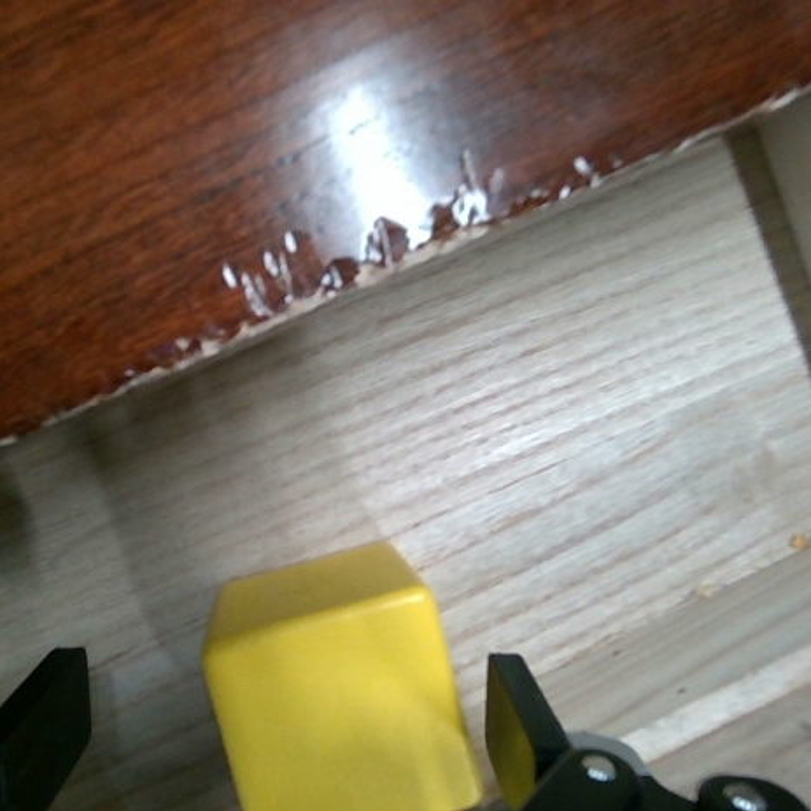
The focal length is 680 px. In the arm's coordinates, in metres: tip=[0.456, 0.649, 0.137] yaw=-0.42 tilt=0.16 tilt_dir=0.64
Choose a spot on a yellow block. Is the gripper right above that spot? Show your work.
Yellow block: at (324, 655)
Spot straight below the gripper: (294, 669)
Gap right in the image ≈ 0.006 m
Gap up in the image ≈ 0.010 m
Image right, in the arm's axes = (cos(yaw), sin(yaw)) = (cos(-0.42), sin(-0.42)) = (0.913, -0.408)
Image up, in the arm's axes = (-sin(yaw), cos(yaw)) = (0.408, 0.913)
Move = gap right * image right + gap up * image up = 0.006 * (0.913, -0.408) + 0.010 * (0.408, 0.913) = (0.010, 0.007) m
New position = tip + move = (0.456, 0.649) + (0.010, 0.007) = (0.466, 0.656) m
Length of the move = sqrt(0.010^2 + 0.007^2) = 0.012 m
Lined up (within 0.02 m)? 0.012 < 0.02, so yes
